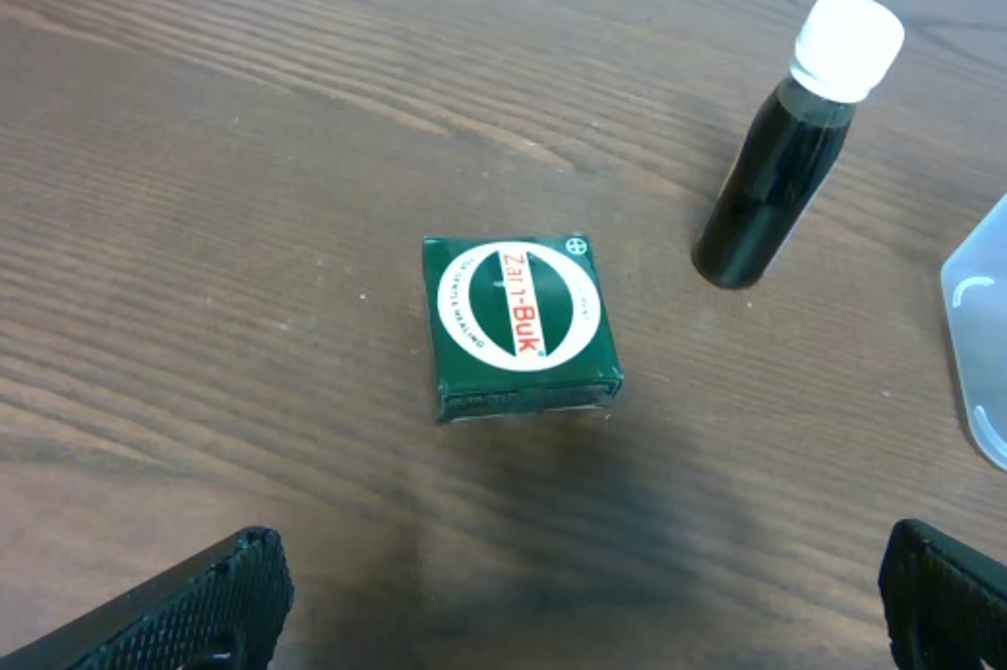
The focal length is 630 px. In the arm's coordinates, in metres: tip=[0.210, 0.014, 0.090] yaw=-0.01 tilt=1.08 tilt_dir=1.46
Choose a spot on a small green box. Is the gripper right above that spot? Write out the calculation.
Small green box: at (523, 351)
Spot straight below the gripper: (499, 661)
Gap right in the picture ~ -0.001 m
Gap up in the picture ~ 0.088 m
Picture right, in the arm's axes = (cos(yaw), sin(yaw)) = (cos(-0.01), sin(-0.01)) = (1.000, -0.010)
Picture up, in the arm's axes = (-sin(yaw), cos(yaw)) = (0.010, 1.000)
Move = gap right * picture right + gap up * picture up = -0.001 * (1.000, -0.010) + 0.088 * (0.010, 1.000) = (0.000, 0.088) m
Target = tip + move = (0.210, 0.014) + (0.000, 0.088) = (0.210, 0.102) m
Distance to move = sqrt(0.000**2 + 0.088**2) = 0.088 m
Lined up (within 0.02 m)? 0.088 >= 0.02, so no
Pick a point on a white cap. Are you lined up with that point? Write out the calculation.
White cap: at (851, 35)
Spot straight below the gripper: (499, 661)
Gap right in the picture ~ 0.087 m
Gap up in the picture ~ 0.161 m
Picture right, in the arm's axes = (cos(yaw), sin(yaw)) = (cos(-0.01), sin(-0.01)) = (1.000, -0.010)
Picture up, in the arm's axes = (-sin(yaw), cos(yaw)) = (0.010, 1.000)
Move = gap right * picture right + gap up * picture up = 0.087 * (1.000, -0.010) + 0.161 * (0.010, 1.000) = (0.089, 0.160) m
Target = tip + move = (0.210, 0.014) + (0.089, 0.160) = (0.299, 0.174) m
Distance to move = sqrt(0.089**2 + 0.160**2) = 0.183 m
Lined up (within 0.02 m)? 0.183 >= 0.02, so no
